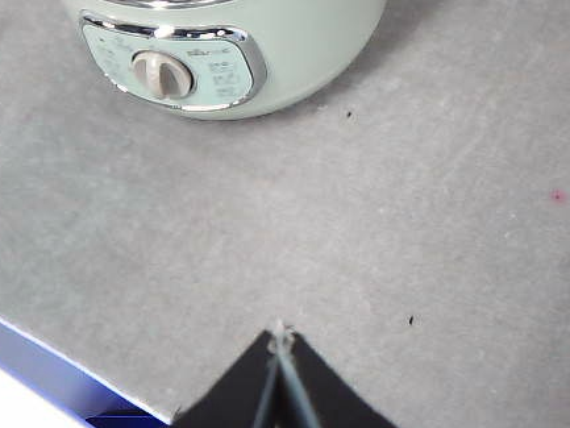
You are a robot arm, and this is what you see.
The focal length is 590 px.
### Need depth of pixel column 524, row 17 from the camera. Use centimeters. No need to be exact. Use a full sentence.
The range from the camera to pixel column 524, row 17 is 47 cm.

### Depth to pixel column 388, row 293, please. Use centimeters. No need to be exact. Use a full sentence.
Along the camera's viewing axis, pixel column 388, row 293 is 39 cm out.

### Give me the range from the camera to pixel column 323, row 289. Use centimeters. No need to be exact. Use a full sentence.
Along the camera's viewing axis, pixel column 323, row 289 is 40 cm out.

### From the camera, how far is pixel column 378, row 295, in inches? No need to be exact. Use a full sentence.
The distance between the lens and pixel column 378, row 295 is 16 in.

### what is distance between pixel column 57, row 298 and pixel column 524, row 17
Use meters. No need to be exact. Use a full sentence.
In the real scene, pixel column 57, row 298 and pixel column 524, row 17 are separated by 0.41 m, point to point.

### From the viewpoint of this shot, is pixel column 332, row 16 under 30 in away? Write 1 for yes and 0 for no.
1

